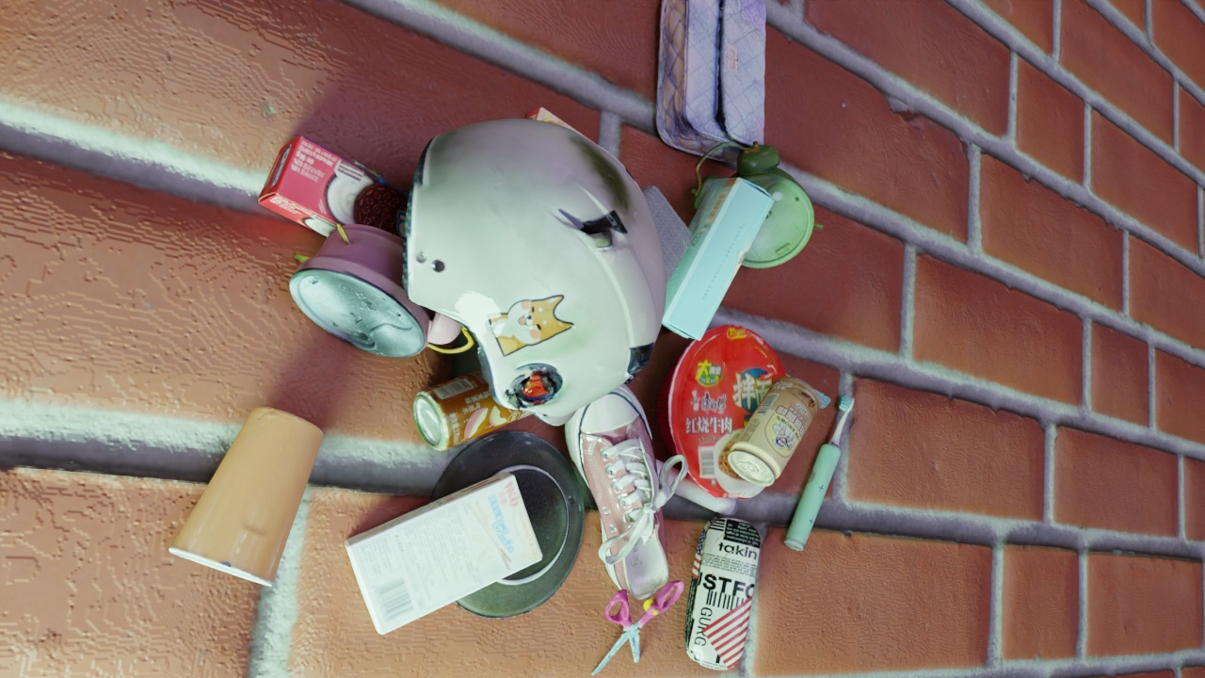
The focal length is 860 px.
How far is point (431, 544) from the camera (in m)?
0.75
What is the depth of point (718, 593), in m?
0.94
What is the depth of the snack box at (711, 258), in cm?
93.0
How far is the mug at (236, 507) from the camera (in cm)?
66.8
